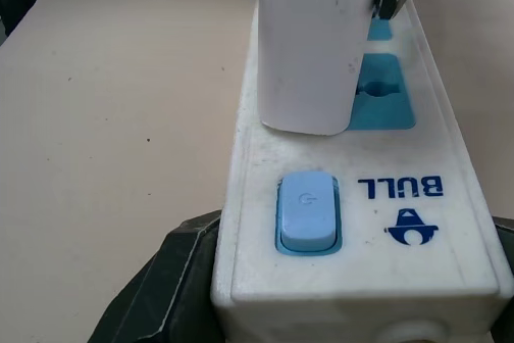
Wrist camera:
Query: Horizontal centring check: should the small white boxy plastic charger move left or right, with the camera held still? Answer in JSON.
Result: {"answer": "left"}
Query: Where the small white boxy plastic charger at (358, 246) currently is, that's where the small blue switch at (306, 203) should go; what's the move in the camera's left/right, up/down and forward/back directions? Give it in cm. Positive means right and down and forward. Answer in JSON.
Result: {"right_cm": 1.0, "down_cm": 0.8, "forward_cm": -0.3}
